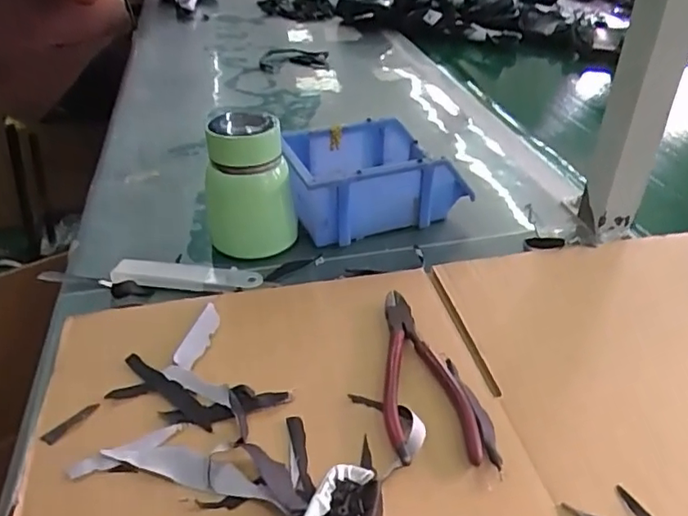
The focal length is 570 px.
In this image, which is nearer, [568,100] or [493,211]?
[493,211]

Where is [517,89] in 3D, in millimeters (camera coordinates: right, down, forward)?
(387, -376, 1245)

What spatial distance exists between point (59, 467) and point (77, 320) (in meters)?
0.136

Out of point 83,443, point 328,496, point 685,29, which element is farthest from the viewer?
point 685,29

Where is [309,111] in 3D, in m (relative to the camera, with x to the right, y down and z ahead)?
(-0.049, -0.214, 0.835)

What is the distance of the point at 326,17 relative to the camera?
124.3 centimetres

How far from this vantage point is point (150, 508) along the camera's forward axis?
327mm

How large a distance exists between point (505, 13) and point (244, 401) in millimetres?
1096

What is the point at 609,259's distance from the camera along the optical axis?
1.649 feet

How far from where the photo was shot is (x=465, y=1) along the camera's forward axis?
1162 millimetres

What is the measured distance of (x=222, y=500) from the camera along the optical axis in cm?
32.9

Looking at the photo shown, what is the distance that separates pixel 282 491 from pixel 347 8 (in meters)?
1.126

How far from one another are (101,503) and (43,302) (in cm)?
63.6

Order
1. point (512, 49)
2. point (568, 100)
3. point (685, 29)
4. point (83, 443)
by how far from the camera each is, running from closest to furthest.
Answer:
point (83, 443) → point (685, 29) → point (512, 49) → point (568, 100)

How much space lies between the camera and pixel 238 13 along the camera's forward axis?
1231 mm

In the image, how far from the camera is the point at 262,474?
1.116 ft

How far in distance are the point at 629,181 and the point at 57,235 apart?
5.618ft

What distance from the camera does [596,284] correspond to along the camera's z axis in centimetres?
47.6

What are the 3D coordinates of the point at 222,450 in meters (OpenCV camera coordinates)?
(-0.073, 0.116, 0.348)

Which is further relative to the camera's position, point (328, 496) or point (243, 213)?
point (243, 213)

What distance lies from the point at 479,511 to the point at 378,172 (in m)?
0.310

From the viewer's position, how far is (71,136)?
1.296m
